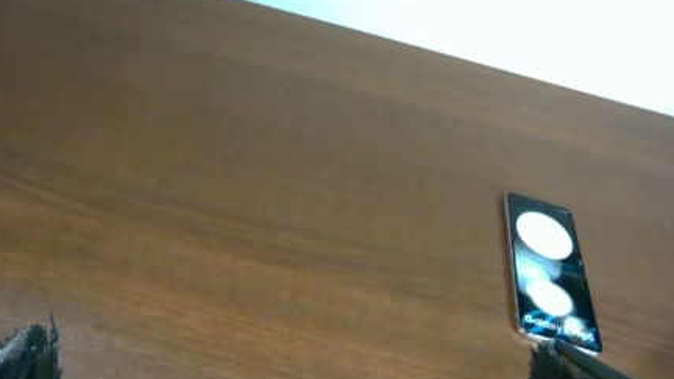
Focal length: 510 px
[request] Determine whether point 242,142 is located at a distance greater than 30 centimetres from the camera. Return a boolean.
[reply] true
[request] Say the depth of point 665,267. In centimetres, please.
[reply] 52.5 centimetres
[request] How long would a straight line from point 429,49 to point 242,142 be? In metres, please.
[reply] 0.353 metres
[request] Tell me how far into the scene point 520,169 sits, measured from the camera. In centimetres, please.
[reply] 57.9 centimetres
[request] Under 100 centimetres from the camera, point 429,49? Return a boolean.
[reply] true
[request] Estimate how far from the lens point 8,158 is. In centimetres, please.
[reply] 40.8 centimetres
